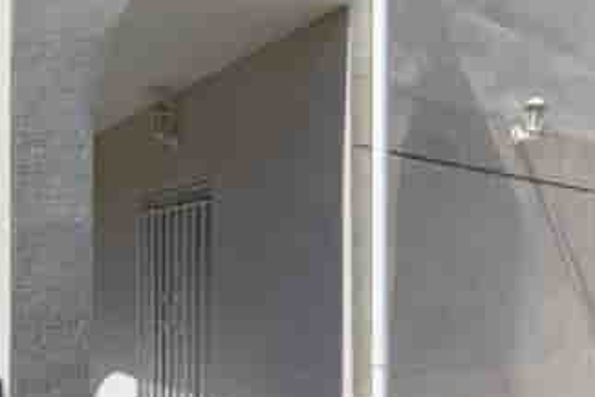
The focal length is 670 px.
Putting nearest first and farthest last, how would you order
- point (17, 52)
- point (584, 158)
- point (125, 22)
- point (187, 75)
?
point (17, 52)
point (125, 22)
point (187, 75)
point (584, 158)

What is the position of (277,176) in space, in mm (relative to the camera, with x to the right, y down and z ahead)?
(-192, -193, 6077)

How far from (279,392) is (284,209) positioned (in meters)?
1.67

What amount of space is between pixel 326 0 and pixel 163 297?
4.40m

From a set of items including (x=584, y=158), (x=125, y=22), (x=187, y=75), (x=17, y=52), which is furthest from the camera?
(x=584, y=158)

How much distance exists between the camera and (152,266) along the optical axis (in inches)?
330

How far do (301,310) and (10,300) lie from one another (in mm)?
2886

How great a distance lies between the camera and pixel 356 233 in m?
5.48

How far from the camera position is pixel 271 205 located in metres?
6.16

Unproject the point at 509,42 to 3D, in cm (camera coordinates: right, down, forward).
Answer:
(225, -165, 731)

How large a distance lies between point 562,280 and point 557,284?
138mm

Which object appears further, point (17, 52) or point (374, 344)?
point (374, 344)

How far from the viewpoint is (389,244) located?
574 cm

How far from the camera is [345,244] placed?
5.46 meters

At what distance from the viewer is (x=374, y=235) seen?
219 inches

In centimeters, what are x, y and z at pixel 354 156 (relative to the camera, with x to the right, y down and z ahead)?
(45, -34, 550)

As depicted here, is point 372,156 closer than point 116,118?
Yes

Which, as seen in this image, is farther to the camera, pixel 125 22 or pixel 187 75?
pixel 187 75

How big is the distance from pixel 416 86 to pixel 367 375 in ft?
8.45

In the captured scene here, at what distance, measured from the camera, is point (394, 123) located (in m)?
5.84

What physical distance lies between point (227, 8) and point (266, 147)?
136 centimetres

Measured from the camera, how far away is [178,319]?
7868 mm

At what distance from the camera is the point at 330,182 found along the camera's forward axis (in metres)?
5.58
